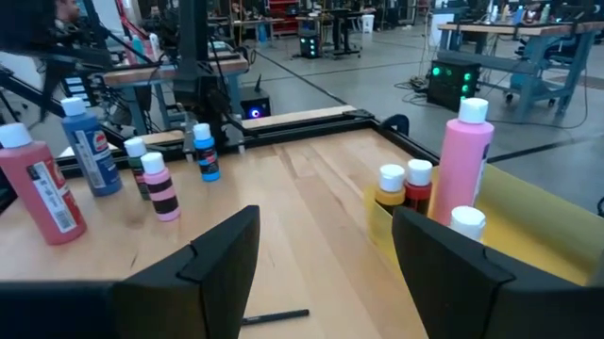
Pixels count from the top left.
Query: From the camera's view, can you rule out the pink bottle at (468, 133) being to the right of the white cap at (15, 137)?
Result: No
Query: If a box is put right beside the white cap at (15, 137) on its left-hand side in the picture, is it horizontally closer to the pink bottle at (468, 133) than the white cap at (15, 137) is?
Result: No
